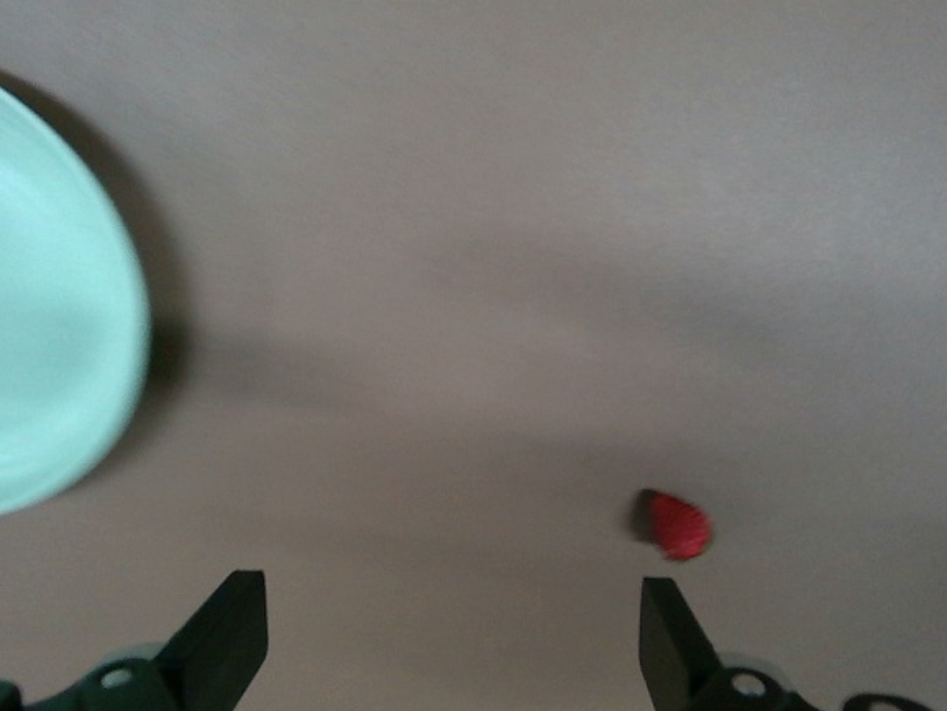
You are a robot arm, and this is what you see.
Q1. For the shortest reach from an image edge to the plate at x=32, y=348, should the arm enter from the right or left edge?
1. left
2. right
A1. 1

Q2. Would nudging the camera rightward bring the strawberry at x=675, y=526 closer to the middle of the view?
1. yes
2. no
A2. 1

